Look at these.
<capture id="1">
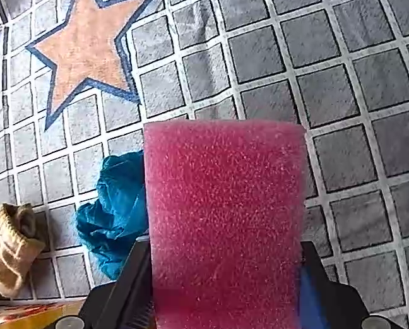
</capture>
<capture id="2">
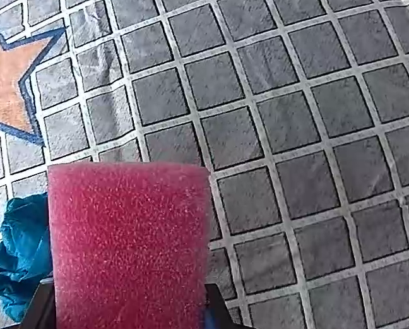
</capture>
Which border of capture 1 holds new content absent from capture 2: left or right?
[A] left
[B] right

[A] left

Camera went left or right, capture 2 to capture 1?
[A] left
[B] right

[A] left

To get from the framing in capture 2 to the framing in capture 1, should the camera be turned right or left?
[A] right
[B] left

[B] left

